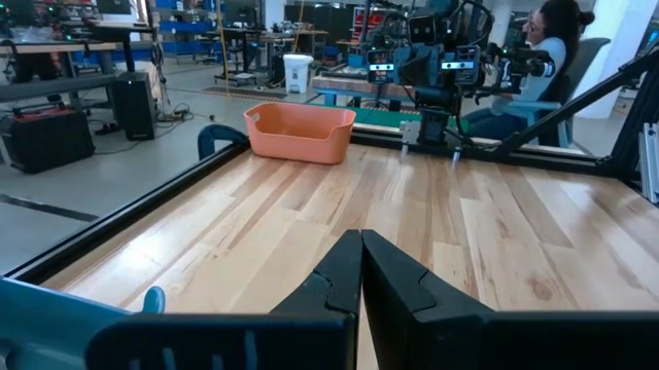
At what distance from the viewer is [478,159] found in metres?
0.704

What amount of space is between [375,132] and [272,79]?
523.0 cm

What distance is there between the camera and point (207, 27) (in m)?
5.242

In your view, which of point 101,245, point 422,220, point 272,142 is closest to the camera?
point 101,245

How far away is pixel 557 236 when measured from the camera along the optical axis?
443mm

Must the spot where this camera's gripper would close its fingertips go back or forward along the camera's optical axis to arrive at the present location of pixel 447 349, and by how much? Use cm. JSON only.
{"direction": "back", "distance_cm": 6.3}

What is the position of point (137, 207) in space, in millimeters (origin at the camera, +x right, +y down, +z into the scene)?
(-249, 25, 425)

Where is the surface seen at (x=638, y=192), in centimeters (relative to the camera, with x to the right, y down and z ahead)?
(55.1, 0.9, 59.1)

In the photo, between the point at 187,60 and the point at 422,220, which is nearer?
the point at 422,220

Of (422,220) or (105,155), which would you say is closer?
(422,220)

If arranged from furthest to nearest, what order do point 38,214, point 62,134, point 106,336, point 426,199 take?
point 62,134, point 38,214, point 426,199, point 106,336

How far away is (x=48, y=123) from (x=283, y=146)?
9.364 ft

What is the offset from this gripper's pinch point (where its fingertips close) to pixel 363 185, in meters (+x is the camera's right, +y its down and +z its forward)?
(0.044, -0.023, 0.447)

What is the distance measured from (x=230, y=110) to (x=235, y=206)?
422.2cm

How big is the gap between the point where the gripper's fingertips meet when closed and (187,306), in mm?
251

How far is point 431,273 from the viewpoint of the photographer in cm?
7.3

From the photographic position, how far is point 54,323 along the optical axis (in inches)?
9.60

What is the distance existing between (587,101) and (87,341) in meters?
0.799

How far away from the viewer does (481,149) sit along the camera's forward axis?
0.697 m

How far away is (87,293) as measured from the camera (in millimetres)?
305

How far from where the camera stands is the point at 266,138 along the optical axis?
624 millimetres

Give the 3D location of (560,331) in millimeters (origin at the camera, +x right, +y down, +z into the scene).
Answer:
(24, 15, 35)

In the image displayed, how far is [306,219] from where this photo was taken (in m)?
0.450

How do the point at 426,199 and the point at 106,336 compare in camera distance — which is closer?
the point at 106,336

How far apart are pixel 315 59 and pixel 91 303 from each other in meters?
5.673

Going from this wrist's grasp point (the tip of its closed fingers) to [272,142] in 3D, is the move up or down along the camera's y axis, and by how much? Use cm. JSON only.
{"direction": "up", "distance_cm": 10.4}

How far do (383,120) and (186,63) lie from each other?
17.576 feet
